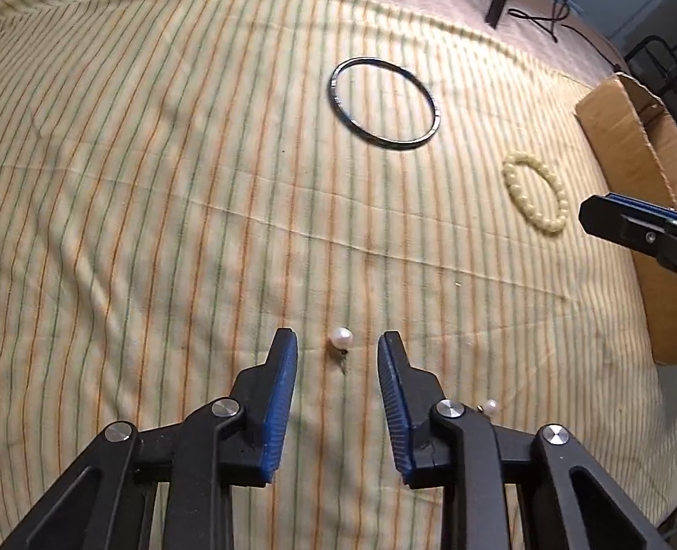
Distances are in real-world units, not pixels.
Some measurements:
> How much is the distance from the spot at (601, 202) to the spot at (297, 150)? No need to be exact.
Approximately 15 centimetres.
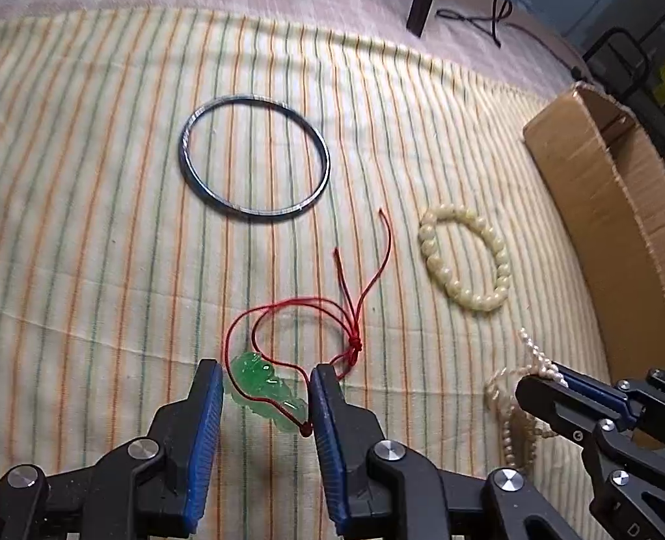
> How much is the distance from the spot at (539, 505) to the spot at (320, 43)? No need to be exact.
Approximately 25 centimetres.
